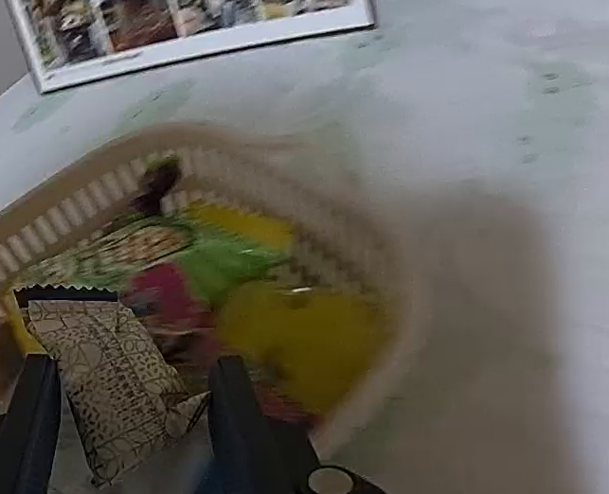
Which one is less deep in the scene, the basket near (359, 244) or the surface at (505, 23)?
basket near (359, 244)
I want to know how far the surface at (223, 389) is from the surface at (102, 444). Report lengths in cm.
3
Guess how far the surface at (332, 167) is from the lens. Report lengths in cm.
30
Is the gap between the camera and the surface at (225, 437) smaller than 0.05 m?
No
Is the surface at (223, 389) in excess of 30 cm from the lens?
No
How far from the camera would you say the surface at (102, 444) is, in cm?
11
